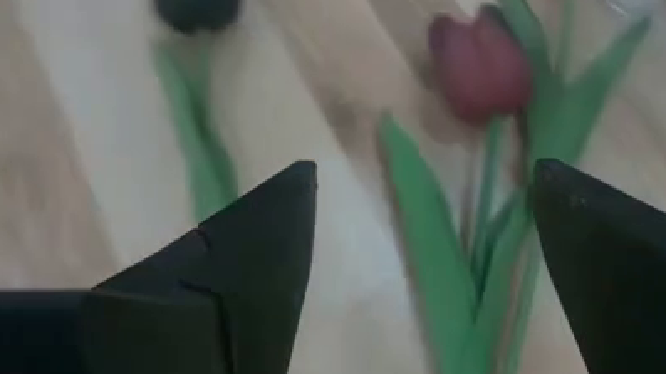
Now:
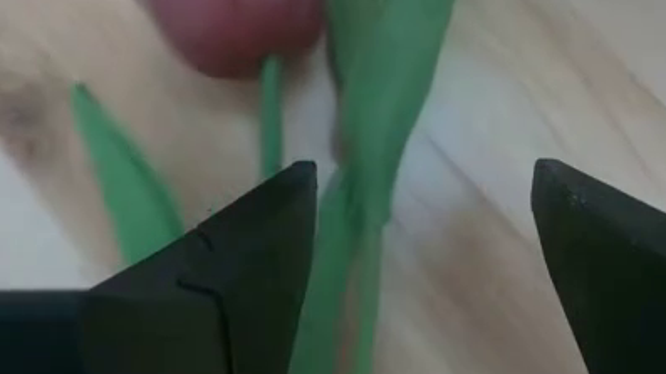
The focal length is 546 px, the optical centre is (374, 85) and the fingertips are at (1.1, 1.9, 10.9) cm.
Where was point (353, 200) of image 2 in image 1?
[525, 208]
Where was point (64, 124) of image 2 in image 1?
[367, 129]
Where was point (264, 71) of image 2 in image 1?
[490, 124]
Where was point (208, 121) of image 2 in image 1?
[445, 144]
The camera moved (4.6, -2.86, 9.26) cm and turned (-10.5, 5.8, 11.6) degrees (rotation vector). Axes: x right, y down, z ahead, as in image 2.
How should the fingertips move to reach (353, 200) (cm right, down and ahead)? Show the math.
Match in image 1: (525, 208)
Lens distortion: small
Corrected for the turn = (525, 208) rotated by (10.5, -5.8, -11.6) degrees = (476, 79)
Shift in x = 476 - 353 = 123 px
Pixels from centre = 476 - 374 = 102 px
Depth = (focal length × move right - pixels from centre × move ahead) / shift = (546 × 4.6 - 102 × 9.26) / 123 = (2511.6 - 944.52) / 123 = 1567.08 / 123 = 12.7 cm
Right of the camera = (x - centre x) × depth / focal length = (353 - 374) × 12.7 / 546 = -0.5 cm
Down from the camera = (y - centre y) × depth / focal length = (200 - 85) × 12.7 / 546 = 2.7 cm
From the fingertips = (right, down, depth) - fingertips = (-0.5, 2.7, 12.7) - (1.1, 1.9, 10.9) = (-1.6, 0.8, 1.8) cm
Between the fingers? maybe
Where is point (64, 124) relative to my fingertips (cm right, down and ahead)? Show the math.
Match in image 1: (367, 129)
Lens distortion: small
Corrected for the turn = (367, 129) rotated by (10.5, -5.8, -11.6) degrees = (311, 35)
Shift in x = 311 - 64 = 247 px
Pixels from centre = 311 - 374 = -63 px
Depth = (focal length × move right - pixels from centre × move ahead) / shift = (546 × 4.6 - (-63) × 9.26) / 247 = (2511.6 - (-583.38)) / 247 = 3094.98 / 247 = 12.5 cm
Right of the camera = (x - centre x) × depth / focal length = (64 - 374) × 12.5 / 546 = -7.1 cm
Down from the camera = (y - centre y) × depth / focal length = (124 - 85) × 12.5 / 546 = 0.9 cm
From the fingertips = (right, down, depth) - fingertips = (-7.1, 0.9, 12.5) - (1.1, 1.9, 10.9) = (-8.2, -1.0, 1.6) cm
Between the fingers? no
